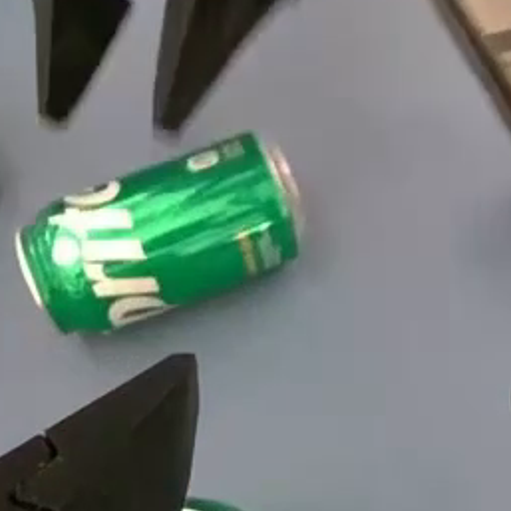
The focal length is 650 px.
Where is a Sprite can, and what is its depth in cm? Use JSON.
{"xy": [156, 241], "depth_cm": 27.6}
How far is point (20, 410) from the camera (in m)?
0.305
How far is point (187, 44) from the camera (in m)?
0.236
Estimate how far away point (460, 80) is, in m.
0.407
